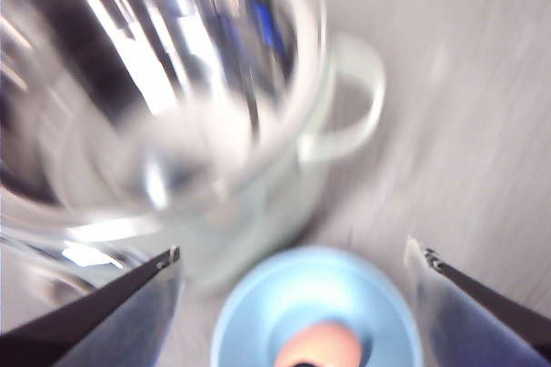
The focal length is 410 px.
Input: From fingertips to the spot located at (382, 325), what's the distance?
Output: 164 mm
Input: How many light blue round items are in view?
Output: One
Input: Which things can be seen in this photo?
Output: A shiny metal vessel, a pale mug-like item with a handle, a light blue round item with something orange-pink in it, and two gripper fingers on a grey surface.
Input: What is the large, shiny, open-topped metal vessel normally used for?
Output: Holding or cooking food
